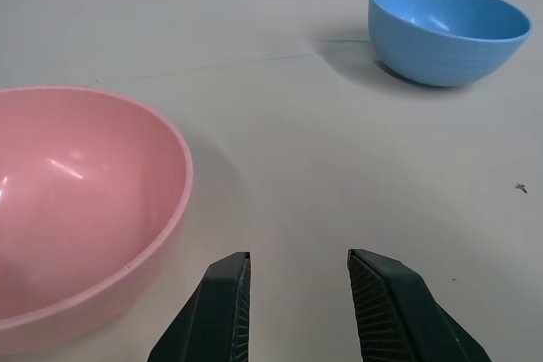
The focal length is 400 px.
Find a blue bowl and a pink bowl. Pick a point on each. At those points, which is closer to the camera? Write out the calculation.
Blue bowl: at (411, 27), depth: about 29.0 cm
Pink bowl: at (69, 180), depth: about 21.5 cm
Comparison: 21.5 < 29.0
Closer to the camera: pink bowl
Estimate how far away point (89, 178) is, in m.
0.217
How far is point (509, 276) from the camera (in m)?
0.206
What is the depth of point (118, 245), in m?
0.196
